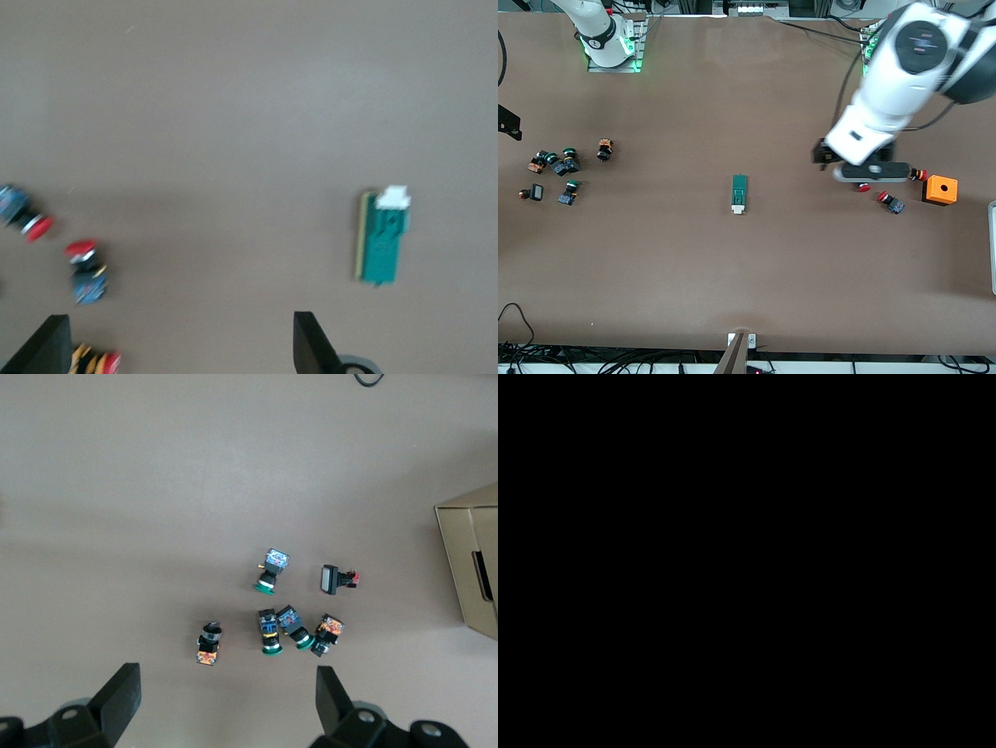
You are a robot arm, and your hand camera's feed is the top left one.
Query: longest dimension the load switch at (382, 234)
Give it in millimeters.
Result: 133 mm
